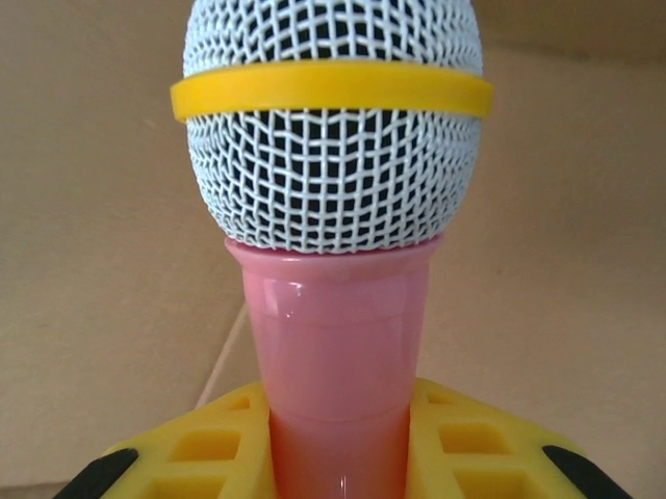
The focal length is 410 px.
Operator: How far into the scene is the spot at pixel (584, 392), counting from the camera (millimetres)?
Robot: 149mm
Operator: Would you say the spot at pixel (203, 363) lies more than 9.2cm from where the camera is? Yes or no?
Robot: yes
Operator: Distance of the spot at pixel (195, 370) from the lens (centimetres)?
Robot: 19.4cm
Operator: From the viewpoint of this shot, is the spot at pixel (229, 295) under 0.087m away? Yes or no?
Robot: no
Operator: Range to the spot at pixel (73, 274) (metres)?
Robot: 0.146m
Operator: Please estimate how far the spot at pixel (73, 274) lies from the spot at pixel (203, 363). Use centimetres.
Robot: 7.4cm
